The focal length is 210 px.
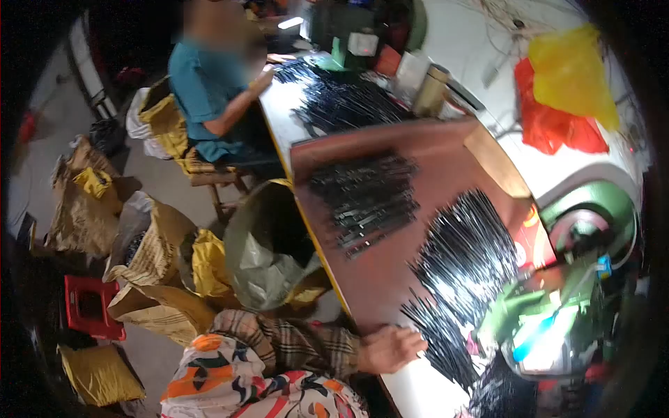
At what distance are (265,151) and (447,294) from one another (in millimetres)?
748

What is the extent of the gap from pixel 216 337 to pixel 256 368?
63 millimetres

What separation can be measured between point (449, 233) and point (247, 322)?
1.395ft

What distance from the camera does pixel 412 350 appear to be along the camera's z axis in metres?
0.287

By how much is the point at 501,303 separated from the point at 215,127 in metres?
0.948

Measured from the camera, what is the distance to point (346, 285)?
15.11 inches

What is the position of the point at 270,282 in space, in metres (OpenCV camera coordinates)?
(-0.156, 0.157, 0.518)

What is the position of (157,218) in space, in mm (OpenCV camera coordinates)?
(-617, -8, 572)

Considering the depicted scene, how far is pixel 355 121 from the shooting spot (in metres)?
0.501

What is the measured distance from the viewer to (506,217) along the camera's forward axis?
0.521 meters

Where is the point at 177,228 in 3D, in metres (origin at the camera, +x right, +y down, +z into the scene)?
(-0.606, 0.030, 0.680)

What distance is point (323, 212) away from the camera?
405mm

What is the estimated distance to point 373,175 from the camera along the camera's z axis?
0.437 metres

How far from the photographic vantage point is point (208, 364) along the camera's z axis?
0.464ft

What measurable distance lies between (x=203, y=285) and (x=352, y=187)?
0.422 metres

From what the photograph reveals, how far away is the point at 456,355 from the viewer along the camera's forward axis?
323 mm

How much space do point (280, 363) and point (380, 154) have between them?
0.440 meters

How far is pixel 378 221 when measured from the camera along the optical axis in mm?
427
